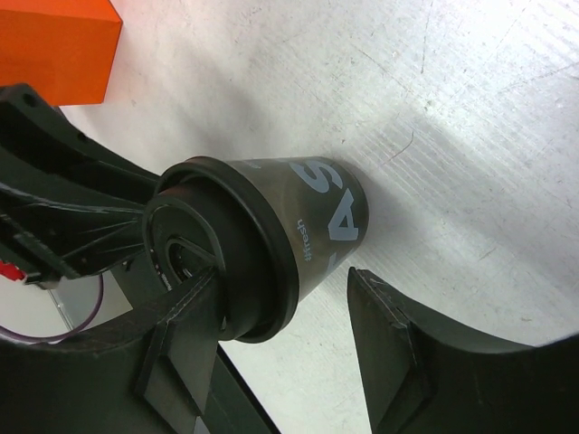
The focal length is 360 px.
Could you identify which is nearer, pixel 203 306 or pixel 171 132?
pixel 203 306

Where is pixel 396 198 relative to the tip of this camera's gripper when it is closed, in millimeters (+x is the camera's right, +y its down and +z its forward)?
(64, -29, 52)

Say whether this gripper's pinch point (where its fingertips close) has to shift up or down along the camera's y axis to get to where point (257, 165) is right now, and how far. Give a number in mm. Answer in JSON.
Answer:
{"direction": "up", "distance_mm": 42}

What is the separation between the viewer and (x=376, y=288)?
11.3cm

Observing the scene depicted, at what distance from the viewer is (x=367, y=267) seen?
226mm

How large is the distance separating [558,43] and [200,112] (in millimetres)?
240

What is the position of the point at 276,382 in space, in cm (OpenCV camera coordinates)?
(-1.0, 15.5, 32.8)

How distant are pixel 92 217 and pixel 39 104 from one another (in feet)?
0.231

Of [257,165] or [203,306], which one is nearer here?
[203,306]

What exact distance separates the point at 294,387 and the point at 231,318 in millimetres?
212

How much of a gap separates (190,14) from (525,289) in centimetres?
28.8

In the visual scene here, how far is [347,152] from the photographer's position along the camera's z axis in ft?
0.701

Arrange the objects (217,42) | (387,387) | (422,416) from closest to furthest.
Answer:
(422,416) < (387,387) < (217,42)

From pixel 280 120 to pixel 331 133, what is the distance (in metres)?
0.043

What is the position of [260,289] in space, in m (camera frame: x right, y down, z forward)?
(-0.010, 0.028, 0.136)

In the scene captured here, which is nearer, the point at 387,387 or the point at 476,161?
the point at 387,387

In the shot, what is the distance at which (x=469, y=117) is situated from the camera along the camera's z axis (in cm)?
16.5

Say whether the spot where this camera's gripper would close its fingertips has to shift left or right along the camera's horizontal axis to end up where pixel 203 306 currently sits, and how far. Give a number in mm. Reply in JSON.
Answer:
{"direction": "left", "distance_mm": 24}

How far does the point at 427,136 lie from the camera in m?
0.180

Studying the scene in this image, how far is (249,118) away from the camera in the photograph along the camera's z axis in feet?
0.856

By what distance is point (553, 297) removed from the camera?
162 mm

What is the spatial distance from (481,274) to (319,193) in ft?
0.306

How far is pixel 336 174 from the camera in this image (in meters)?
0.198

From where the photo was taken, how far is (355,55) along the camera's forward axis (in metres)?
0.194

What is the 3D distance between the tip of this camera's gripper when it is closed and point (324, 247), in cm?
2.5

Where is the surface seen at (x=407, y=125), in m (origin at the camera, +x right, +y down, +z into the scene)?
(0.063, -0.047, 0.186)

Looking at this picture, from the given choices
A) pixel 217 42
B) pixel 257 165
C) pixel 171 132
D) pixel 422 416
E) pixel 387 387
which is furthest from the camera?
pixel 171 132
